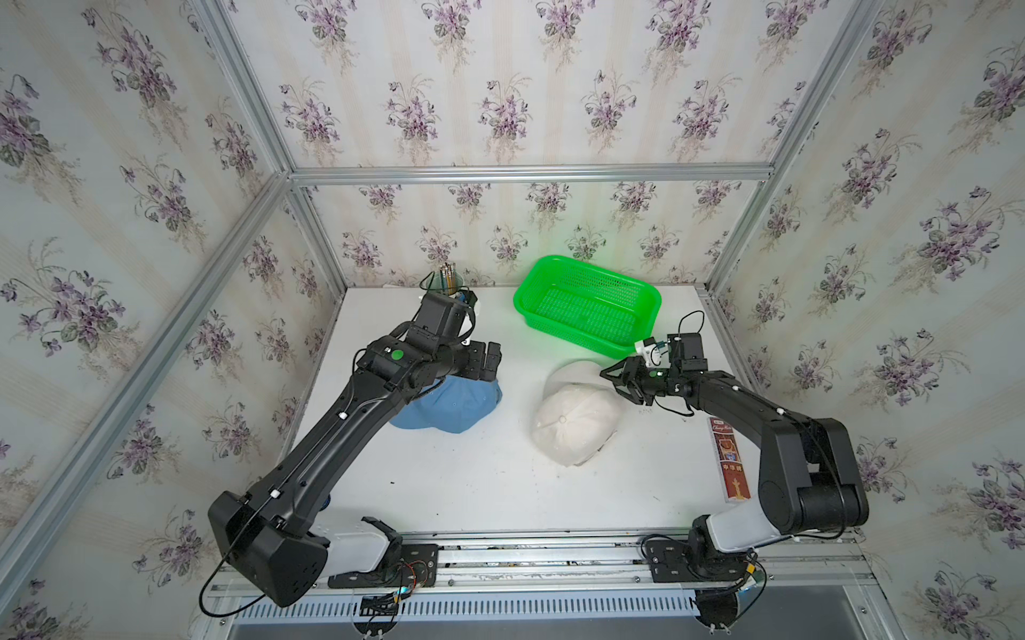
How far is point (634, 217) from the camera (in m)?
1.10
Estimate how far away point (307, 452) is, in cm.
41.9
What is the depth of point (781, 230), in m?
0.99
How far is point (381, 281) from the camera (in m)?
1.24
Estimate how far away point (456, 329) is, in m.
0.57
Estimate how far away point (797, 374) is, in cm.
94.6
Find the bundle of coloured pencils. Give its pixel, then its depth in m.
(448, 271), 1.022 m
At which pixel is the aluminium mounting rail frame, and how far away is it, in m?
(493, 585), 0.731 m
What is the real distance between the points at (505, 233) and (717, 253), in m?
0.65
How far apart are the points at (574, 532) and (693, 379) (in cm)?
40.1
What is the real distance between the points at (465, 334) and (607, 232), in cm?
69.1
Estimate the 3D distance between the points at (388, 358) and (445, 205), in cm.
68.4
